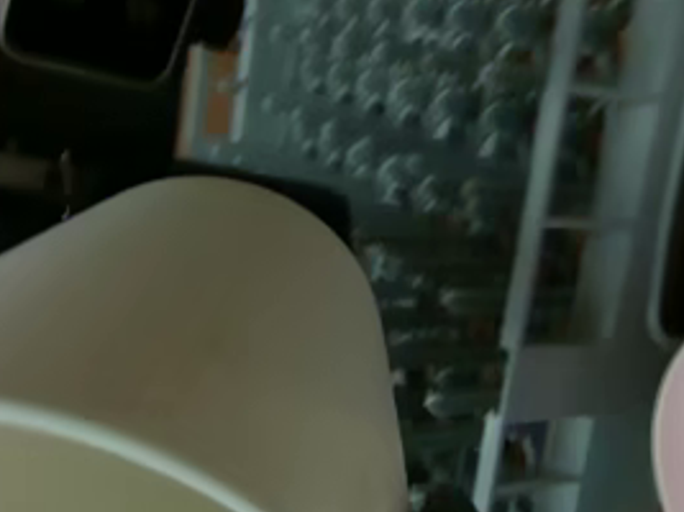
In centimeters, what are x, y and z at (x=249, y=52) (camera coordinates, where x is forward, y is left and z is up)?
(73.6, 8.0, 18.0)

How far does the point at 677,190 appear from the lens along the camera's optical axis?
0.334m

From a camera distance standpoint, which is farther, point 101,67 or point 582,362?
point 582,362

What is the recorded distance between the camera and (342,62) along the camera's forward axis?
2.102 feet

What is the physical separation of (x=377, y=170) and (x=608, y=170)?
27.8 centimetres

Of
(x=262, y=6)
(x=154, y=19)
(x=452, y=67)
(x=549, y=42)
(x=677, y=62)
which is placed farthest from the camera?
(x=262, y=6)

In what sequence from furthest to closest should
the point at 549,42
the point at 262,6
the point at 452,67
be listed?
the point at 262,6 → the point at 452,67 → the point at 549,42

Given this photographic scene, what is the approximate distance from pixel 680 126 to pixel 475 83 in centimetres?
18.3

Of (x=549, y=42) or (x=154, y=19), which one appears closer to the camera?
(x=154, y=19)

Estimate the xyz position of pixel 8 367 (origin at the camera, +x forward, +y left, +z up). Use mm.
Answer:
(60, 23, -8)

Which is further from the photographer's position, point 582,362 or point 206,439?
point 582,362

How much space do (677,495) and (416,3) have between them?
34.5cm

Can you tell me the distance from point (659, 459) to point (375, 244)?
27.4 cm

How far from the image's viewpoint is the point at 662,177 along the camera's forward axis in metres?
0.330

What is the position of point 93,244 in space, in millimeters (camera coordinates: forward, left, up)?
(89, 26, 1)

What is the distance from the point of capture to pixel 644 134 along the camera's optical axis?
0.323 metres

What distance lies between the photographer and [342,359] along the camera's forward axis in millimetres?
85

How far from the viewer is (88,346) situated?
6.5cm

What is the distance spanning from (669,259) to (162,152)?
0.736ft

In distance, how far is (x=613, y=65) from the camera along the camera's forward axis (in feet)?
1.034

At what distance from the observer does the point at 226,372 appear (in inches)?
2.68

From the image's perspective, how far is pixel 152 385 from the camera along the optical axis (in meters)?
0.062

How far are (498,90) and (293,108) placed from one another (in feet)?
0.921
